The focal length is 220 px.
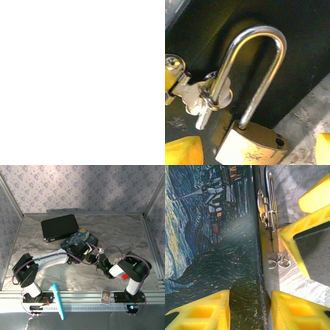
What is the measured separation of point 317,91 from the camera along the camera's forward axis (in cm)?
12.0

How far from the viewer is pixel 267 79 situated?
0.098 meters

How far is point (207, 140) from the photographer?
0.391 ft

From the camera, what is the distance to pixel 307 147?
11.5 centimetres

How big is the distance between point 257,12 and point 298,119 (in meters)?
0.068

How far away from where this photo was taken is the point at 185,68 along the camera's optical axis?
0.284 feet

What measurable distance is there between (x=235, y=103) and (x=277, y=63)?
3.1cm

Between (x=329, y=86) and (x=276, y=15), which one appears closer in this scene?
(x=276, y=15)

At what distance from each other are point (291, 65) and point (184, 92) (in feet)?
0.173

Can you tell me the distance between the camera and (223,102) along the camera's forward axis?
102mm

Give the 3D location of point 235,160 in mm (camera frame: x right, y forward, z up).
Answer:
(-6, 111, -39)

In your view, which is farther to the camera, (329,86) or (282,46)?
(329,86)

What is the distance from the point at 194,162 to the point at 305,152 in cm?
5.8

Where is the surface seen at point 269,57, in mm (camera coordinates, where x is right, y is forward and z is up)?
(10, 98, 11)

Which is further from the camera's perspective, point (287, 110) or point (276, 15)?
point (287, 110)

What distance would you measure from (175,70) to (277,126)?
7.3cm

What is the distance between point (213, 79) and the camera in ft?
0.299

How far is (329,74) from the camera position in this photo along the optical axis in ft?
0.389

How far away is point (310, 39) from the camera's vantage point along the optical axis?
0.101 m

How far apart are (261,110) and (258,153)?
0.024 metres

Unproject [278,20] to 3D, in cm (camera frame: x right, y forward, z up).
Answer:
(1.3, 8.9, 2.6)
